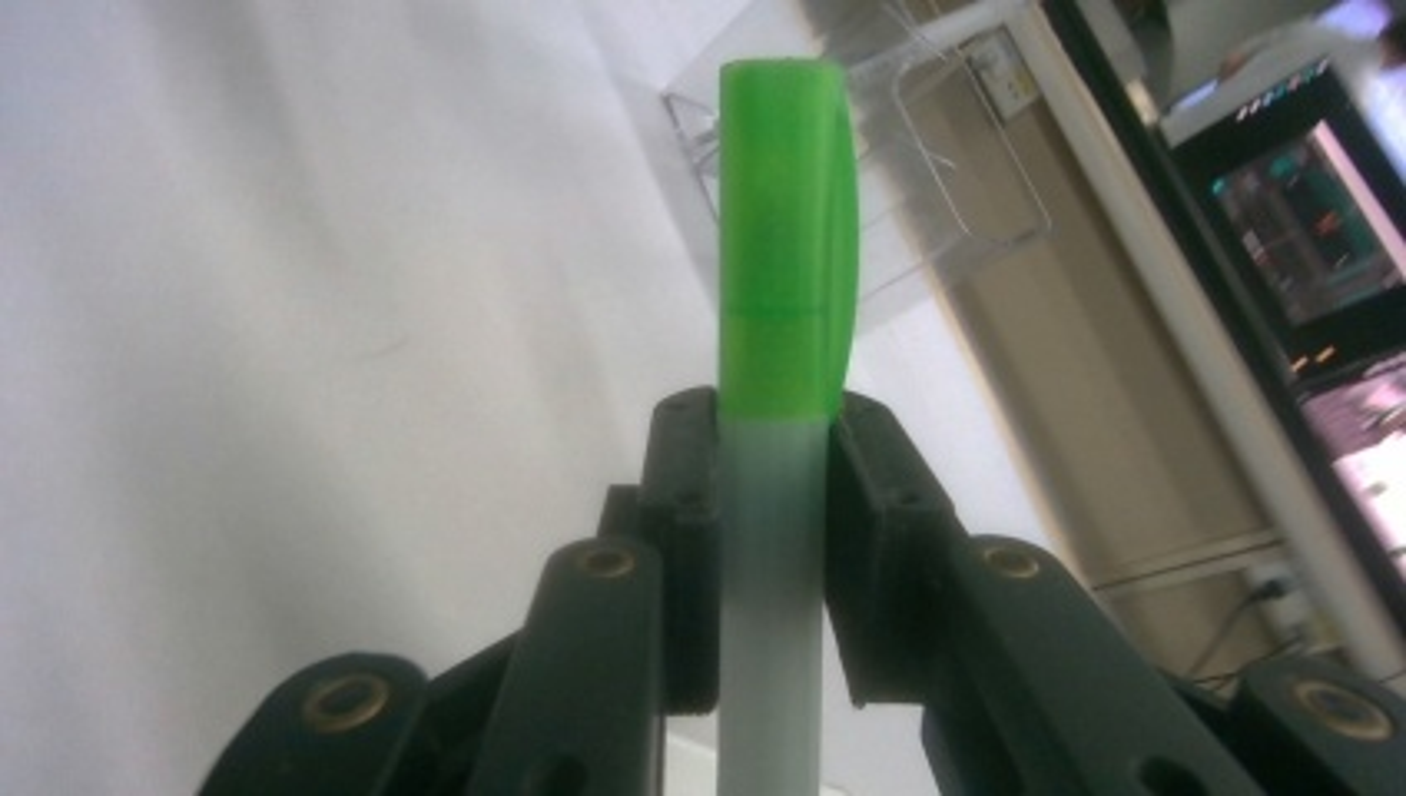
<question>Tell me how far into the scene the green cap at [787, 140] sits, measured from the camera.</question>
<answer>8.0 cm</answer>
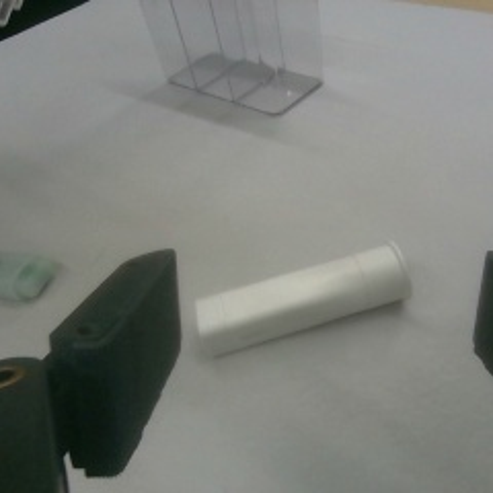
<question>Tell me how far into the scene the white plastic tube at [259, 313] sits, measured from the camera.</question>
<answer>18.1 cm</answer>
